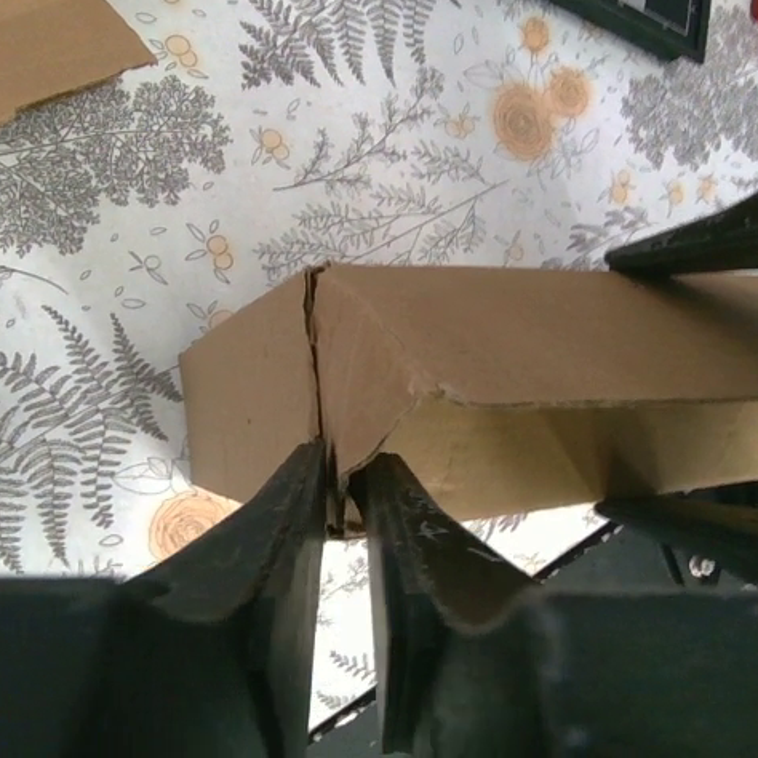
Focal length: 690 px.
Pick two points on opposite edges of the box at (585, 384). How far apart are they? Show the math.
Real size: about 5.7 cm
Edge pixels: (584, 501), (587, 274)
Apparent size = sqrt((587 - 584)^2 + (501 - 274)^2) = 227 px
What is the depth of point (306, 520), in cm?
10.6
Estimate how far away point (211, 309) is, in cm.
32.3
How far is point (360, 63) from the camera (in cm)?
35.8
